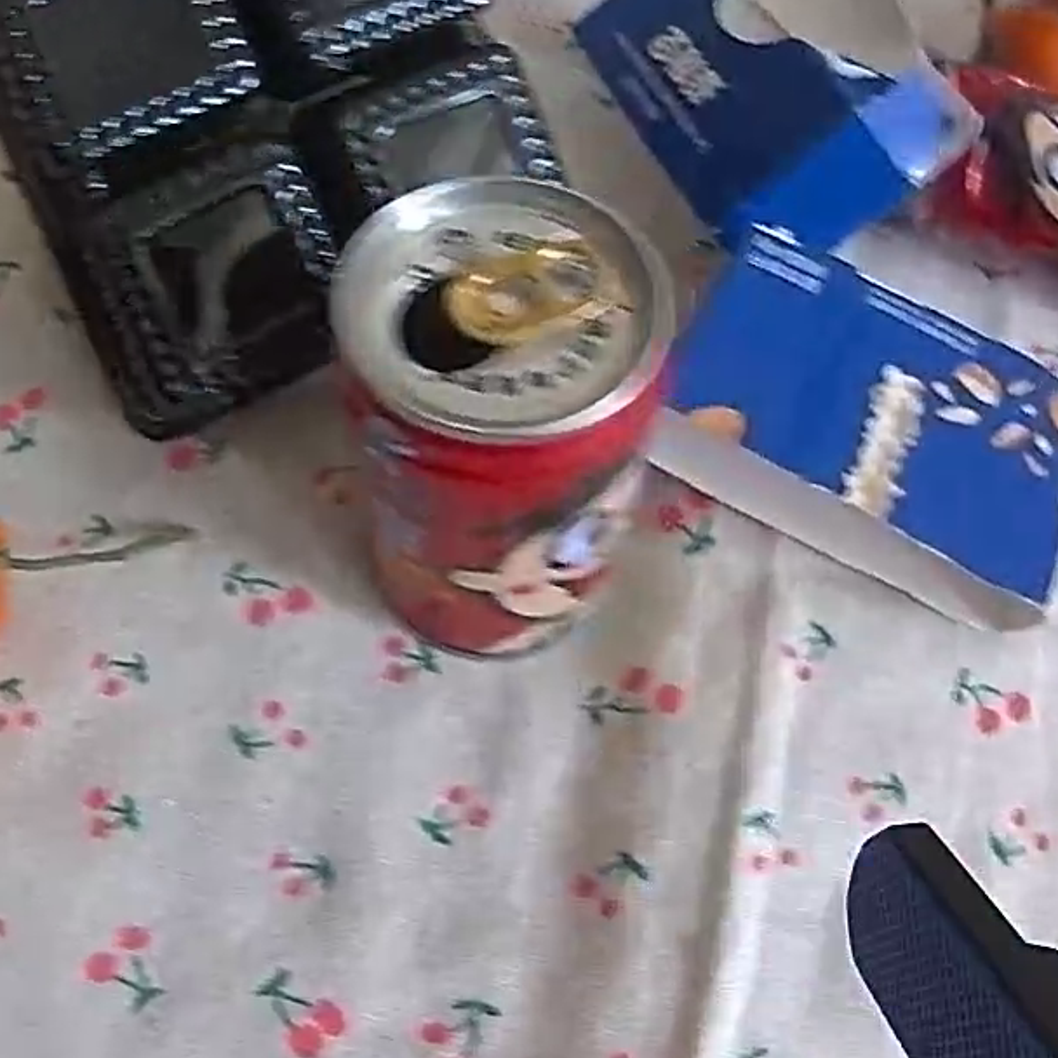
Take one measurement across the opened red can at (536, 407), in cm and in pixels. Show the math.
Actual size ≈ 4.3 cm
Edge pixels: (364, 437), (661, 386)
Size in the image = √((661 − 364)² + (437 − 386)²) = 301 px
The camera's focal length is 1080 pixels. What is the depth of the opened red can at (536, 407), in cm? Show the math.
Depth = focal length × actual size / size in the image = 1080 × 4.3 / 301 = 15.4 cm
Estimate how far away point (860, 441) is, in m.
0.20
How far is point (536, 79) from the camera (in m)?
0.29
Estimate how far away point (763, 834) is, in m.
0.19
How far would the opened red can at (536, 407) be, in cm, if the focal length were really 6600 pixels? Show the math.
Depth = focal length × actual size / size in the image = 6600 × 4.3 / 301 = 94.3 cm
